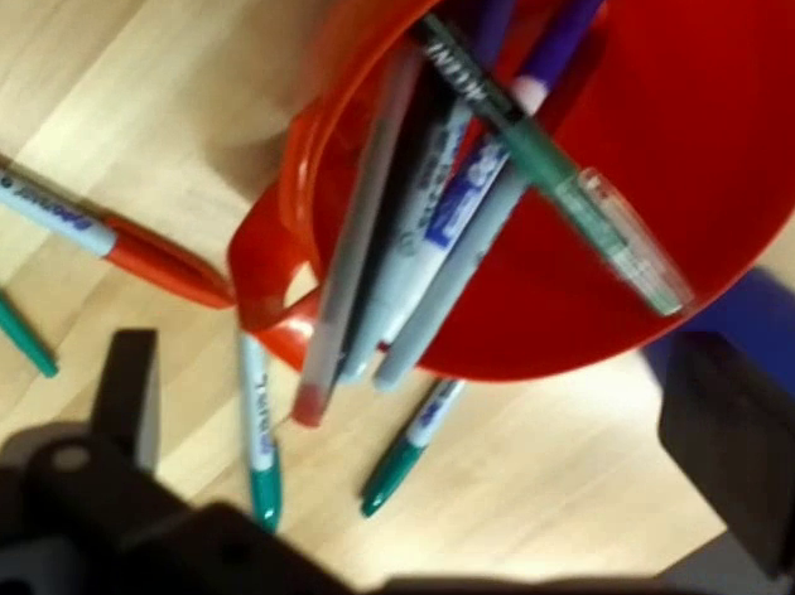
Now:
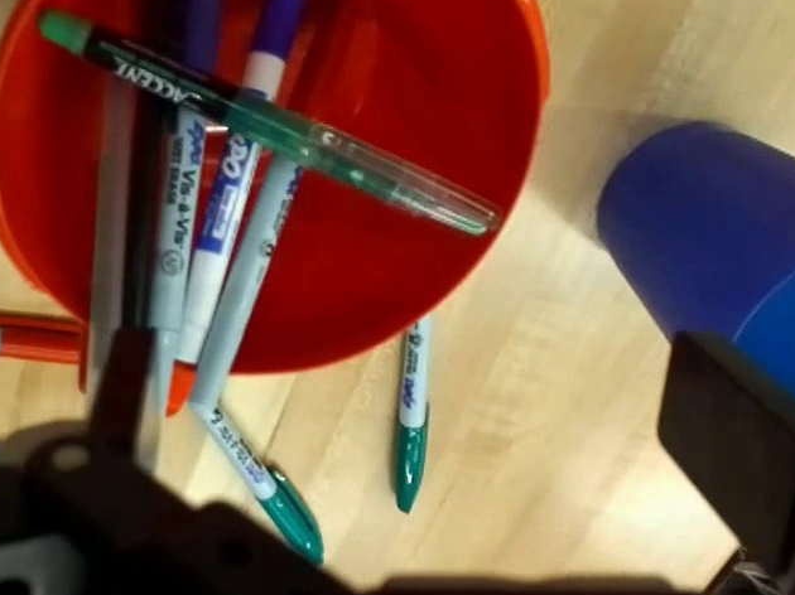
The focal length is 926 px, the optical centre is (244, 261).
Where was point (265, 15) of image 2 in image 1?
[541, 45]
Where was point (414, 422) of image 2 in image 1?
[420, 440]
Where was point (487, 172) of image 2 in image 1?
[682, 262]
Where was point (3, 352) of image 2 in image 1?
[109, 256]
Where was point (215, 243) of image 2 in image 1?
[442, 240]
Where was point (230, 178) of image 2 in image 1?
[473, 184]
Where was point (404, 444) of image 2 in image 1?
[399, 457]
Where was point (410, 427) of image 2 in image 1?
[414, 444]
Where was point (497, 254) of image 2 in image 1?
hidden
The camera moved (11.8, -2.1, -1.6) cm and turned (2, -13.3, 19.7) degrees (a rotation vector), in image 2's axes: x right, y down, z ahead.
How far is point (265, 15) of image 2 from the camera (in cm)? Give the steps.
Match in image 1: (541, 45)
Lens distortion: small
With the camera's turn undone = (541, 45) rotated by (-2, 13.3, -19.7) degrees = (695, -75)
Parallax in x = 695 - 265 = 430 px
Pixels from centre = 695 - 244 = 451 px
Depth = (focal length * move right - pixels from centre * move ahead) / parallax = (926 * 11.8 - 451 * (-1.6)) / 430 = (10926.8 - (-721.6)) / 430 = 11648.4 / 430 = 27.1 cm
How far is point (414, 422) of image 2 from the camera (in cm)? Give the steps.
Match in image 1: (420, 440)
Lens distortion: small
With the camera's turn undone = (420, 440) rotated by (-2, 13.3, -19.7) degrees = (718, 374)
Parallax in x = 718 - 414 = 304 px
Pixels from centre = 718 - 244 = 474 px
Depth = (focal length * move right - pixels from centre * move ahead) / parallax = (926 * 11.8 - 474 * (-1.6)) / 304 = (10926.8 - (-758.4)) / 304 = 11685.2 / 304 = 38.4 cm
